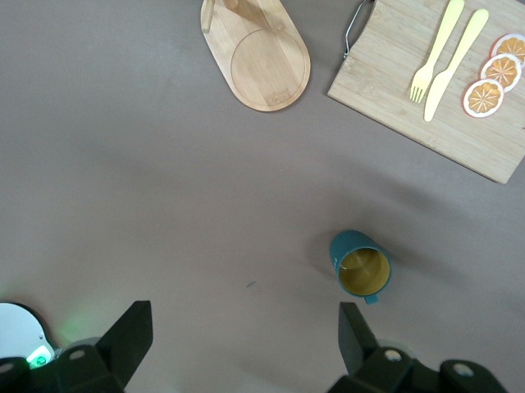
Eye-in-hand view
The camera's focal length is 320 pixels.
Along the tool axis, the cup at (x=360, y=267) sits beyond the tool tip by 365 millimetres.
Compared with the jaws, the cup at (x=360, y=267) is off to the right.
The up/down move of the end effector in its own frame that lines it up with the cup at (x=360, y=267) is 84 millimetres down.
